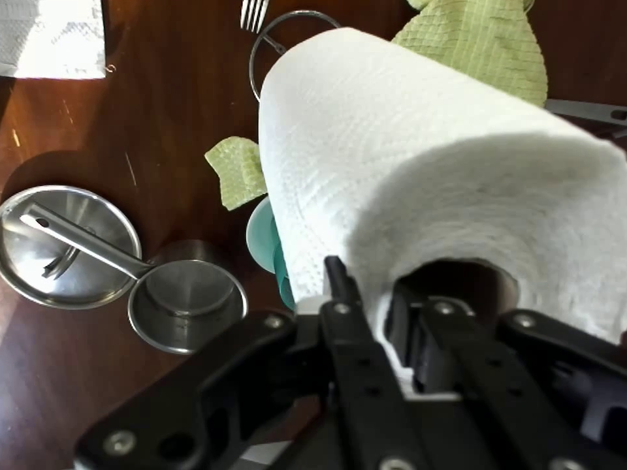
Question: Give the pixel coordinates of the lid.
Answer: (87, 281)

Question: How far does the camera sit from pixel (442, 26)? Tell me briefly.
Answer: Looks like 522 mm.

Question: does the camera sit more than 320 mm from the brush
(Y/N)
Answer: There isn't a brush in this view.

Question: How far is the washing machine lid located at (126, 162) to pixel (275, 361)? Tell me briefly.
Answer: I can't see the washing machine lid here.

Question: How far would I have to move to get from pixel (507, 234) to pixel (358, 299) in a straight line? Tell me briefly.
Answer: Roughly 52 mm.

